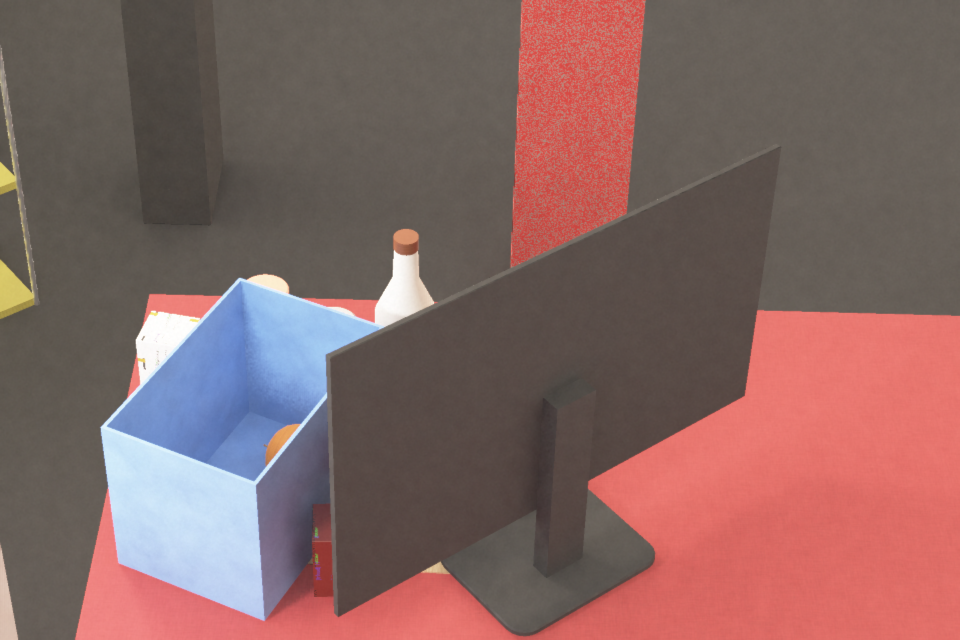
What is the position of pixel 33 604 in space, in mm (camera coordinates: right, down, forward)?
(-772, 492, 3513)

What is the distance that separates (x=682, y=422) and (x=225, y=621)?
23.33 inches

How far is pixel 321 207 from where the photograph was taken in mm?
4402

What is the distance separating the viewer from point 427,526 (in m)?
2.231

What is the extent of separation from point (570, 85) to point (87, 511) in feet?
3.958

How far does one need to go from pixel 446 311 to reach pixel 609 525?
1.717 ft

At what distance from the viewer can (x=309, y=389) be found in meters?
2.534

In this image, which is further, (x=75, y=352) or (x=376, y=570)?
(x=75, y=352)

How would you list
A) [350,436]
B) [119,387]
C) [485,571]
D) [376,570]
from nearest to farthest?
[350,436] → [376,570] → [485,571] → [119,387]

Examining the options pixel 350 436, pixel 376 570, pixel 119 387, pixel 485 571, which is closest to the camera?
pixel 350 436

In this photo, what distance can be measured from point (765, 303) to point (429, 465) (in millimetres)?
2125

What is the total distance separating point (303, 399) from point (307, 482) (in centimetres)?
23.0

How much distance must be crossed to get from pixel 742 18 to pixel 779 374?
248.9cm

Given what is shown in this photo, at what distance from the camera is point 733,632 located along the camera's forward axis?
235.3 cm

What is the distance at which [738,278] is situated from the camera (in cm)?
235.6

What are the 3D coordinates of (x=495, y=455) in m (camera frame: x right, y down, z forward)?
(0.017, 0.149, 2.240)

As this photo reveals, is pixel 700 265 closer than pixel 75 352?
Yes

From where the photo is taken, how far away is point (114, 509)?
7.705 feet

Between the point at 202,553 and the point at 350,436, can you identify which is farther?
the point at 202,553

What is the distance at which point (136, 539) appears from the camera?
2364 millimetres

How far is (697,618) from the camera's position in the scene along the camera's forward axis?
7.768ft

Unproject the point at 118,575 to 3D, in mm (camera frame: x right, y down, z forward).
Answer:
(-427, 302, 2397)

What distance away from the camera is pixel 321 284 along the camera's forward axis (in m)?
4.200
